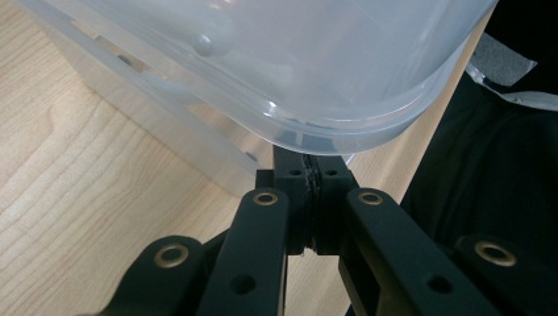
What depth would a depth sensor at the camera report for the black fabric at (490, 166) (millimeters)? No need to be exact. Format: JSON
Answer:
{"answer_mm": 298}
